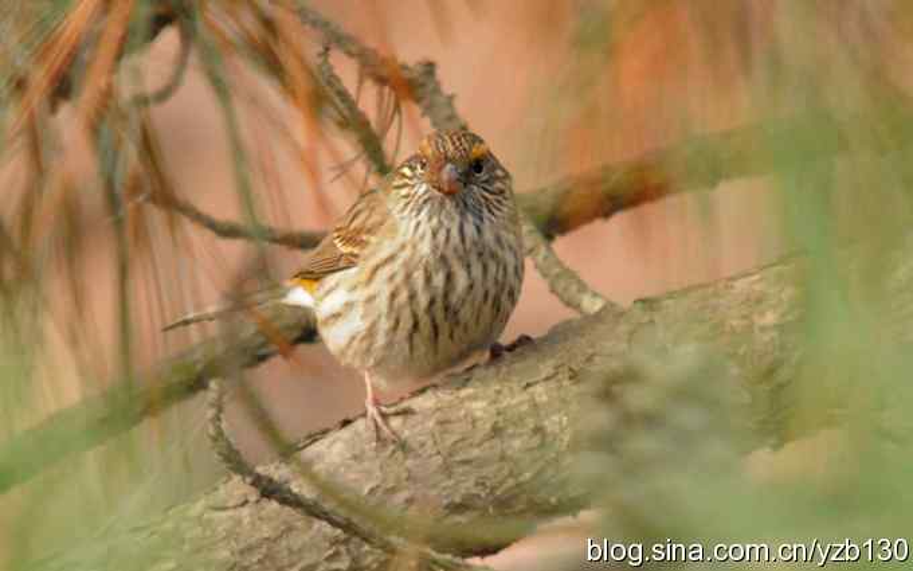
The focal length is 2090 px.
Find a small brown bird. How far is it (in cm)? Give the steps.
Pixel: (418, 268)
Endpoints: (353, 367), (490, 152)
Size in the image = sqrt((490 - 353)^2 + (367 - 152)^2) = 255 px
True size ≈ 8.3 cm
Depth = focal length * true size / size in the image = 2090 * 8.3 / 255 = 68.0 cm
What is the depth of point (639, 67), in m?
0.431
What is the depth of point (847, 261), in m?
0.383
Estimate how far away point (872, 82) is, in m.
0.396
